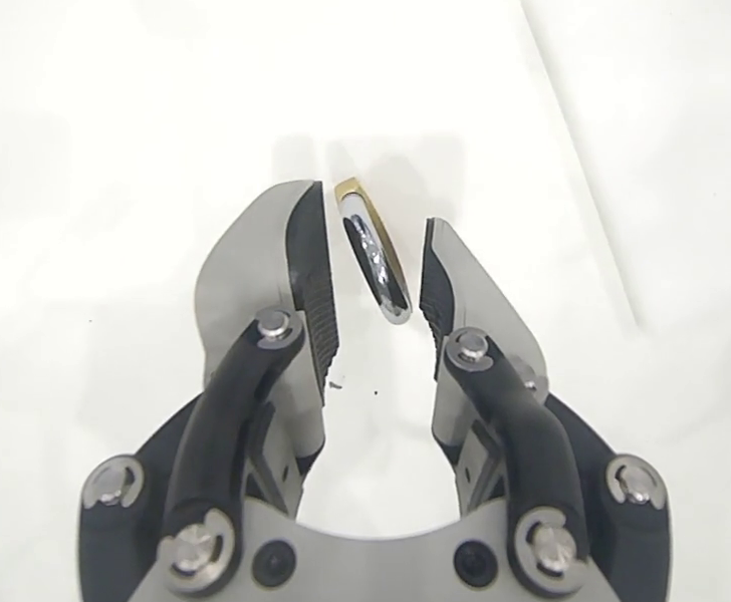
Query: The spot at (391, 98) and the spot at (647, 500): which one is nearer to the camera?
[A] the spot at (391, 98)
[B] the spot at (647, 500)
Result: B
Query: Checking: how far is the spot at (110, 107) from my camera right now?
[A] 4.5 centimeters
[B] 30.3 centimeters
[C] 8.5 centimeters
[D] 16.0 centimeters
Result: D
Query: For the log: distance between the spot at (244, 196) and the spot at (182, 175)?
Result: 2.3 centimeters
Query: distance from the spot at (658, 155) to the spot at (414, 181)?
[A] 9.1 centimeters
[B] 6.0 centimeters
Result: A
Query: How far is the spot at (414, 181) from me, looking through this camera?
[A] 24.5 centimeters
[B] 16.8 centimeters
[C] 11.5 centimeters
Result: B
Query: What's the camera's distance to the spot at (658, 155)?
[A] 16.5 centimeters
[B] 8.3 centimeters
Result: A
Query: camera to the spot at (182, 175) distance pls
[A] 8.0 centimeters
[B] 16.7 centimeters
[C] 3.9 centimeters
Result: B
